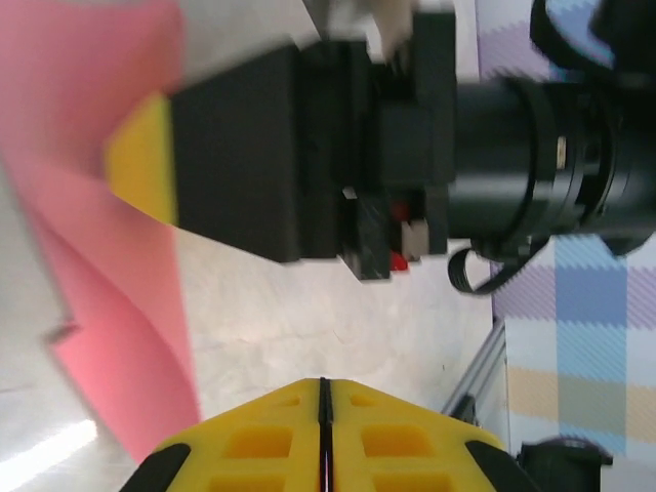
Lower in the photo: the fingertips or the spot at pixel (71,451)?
The spot at pixel (71,451) is lower in the photo.
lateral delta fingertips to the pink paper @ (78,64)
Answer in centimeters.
Roughly 8.1cm left.
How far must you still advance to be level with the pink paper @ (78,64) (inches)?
Close to 3.1in.
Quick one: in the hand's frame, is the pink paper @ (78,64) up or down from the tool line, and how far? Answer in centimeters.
Go 6.9cm up.
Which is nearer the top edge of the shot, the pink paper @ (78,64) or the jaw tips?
The pink paper @ (78,64) is nearer the top of the shot than the jaw tips.
